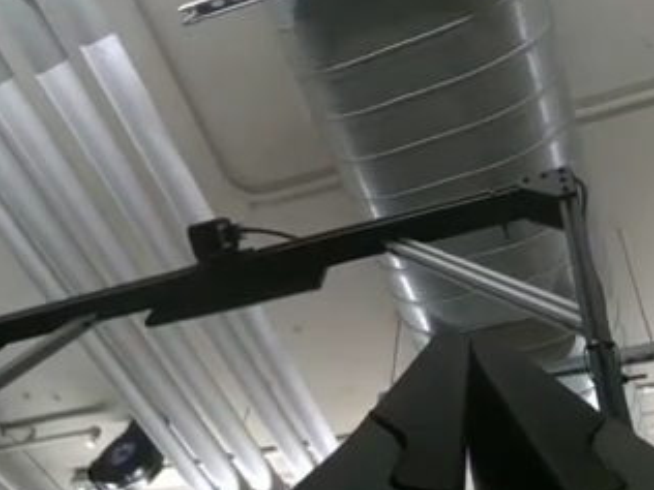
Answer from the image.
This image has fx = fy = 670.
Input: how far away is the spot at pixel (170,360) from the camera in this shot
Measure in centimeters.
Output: 208.6 cm or so.
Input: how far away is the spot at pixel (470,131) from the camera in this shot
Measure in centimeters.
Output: 181.8 cm or so.
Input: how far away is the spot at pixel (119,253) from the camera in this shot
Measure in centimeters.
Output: 256.2 cm or so.
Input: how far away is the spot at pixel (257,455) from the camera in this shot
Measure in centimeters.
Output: 221.2 cm or so.
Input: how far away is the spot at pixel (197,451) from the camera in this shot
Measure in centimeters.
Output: 220.5 cm or so.
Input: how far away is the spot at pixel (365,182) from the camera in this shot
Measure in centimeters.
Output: 204.1 cm or so.
